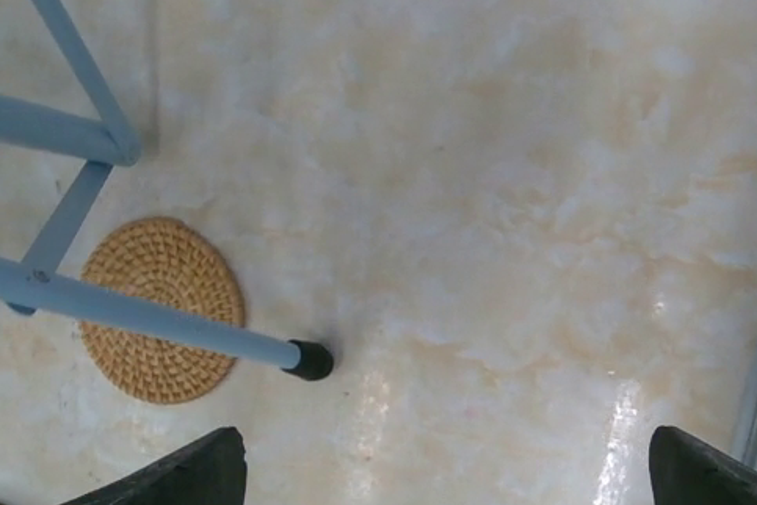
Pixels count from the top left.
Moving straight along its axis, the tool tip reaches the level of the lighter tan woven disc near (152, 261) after 19 cm.
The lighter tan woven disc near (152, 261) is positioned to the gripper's left.
